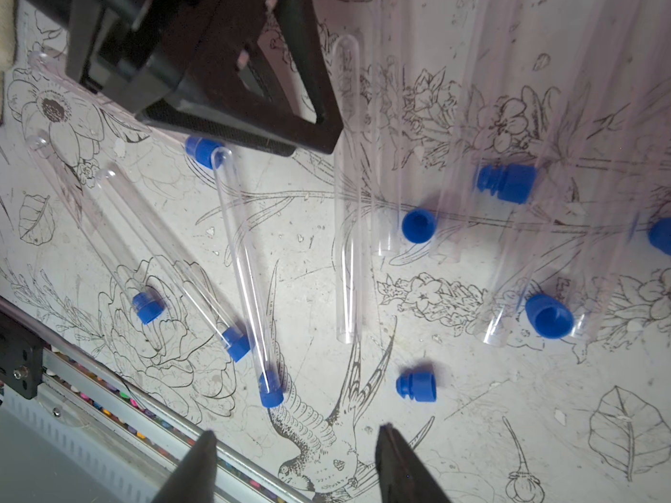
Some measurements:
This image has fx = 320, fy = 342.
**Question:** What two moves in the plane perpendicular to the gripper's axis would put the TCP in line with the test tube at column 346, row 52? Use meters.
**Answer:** right: 0.023 m / up: 0.105 m

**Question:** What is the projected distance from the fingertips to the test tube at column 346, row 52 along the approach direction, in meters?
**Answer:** about 0.130 m

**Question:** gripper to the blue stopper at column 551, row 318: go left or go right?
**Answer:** right

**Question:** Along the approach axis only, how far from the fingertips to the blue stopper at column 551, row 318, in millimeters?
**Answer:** about 59 mm

